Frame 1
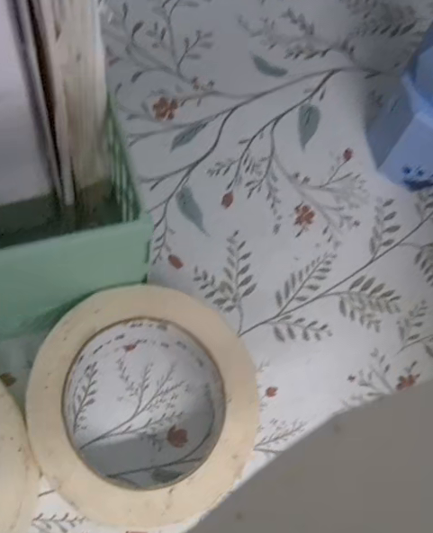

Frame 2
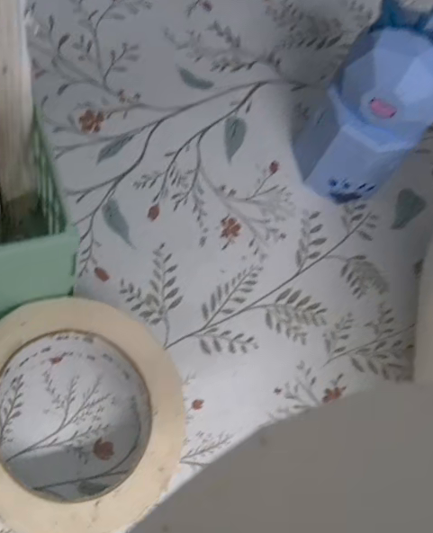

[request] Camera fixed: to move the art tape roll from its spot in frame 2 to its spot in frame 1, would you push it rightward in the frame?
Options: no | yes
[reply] yes
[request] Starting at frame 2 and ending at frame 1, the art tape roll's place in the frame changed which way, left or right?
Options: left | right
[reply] right
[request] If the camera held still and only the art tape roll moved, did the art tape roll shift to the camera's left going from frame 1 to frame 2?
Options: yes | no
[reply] yes
